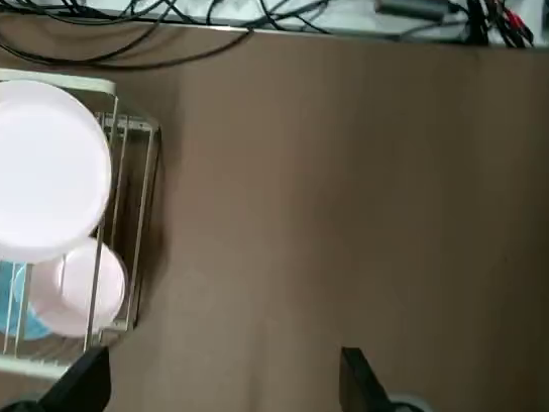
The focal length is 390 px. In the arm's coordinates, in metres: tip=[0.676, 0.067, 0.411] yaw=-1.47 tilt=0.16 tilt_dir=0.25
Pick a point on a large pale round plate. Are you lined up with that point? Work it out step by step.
Large pale round plate: at (22, 163)
Where the gripper would land: (254, 269)
Error right in the image ≈ -0.236 m
Error up in the image ≈ 0.126 m
Image right, in the arm's axes = (cos(yaw), sin(yaw)) = (cos(-1.47), sin(-1.47)) = (0.101, -0.995)
Image up, in the arm's axes = (-sin(yaw), cos(yaw)) = (0.995, 0.101)
Move = error right × image right + error up × image up = -0.236 × (0.101, -0.995) + 0.126 × (0.995, 0.101) = (0.102, 0.248) m
New position = tip + move = (0.676, 0.067) + (0.102, 0.248) = (0.778, 0.315) m
Distance to move = √(0.102² + 0.248²) = 0.268 m
Lined up (within 0.02 m)? 0.268 ≥ 0.02, so no
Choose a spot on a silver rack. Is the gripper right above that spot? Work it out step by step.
Silver rack: at (2, 354)
Where the gripper would land: (254, 269)
Error right in the image ≈ -0.274 m
Error up in the image ≈ -0.081 m
Image right, in the arm's axes = (cos(yaw), sin(yaw)) = (cos(-1.47), sin(-1.47)) = (0.101, -0.995)
Image up, in the arm's axes = (-sin(yaw), cos(yaw)) = (0.995, 0.101)
Move = error right × image right + error up × image up = -0.274 × (0.101, -0.995) + (-0.081) × (0.995, 0.101) = (-0.108, 0.264) m
New position = tip + move = (0.676, 0.067) + (-0.108, 0.264) = (0.568, 0.331) m
Distance to move = √((-0.108)² + 0.264²) = 0.285 m
Lined up (within 0.02 m)? 0.285 ≥ 0.02, so no
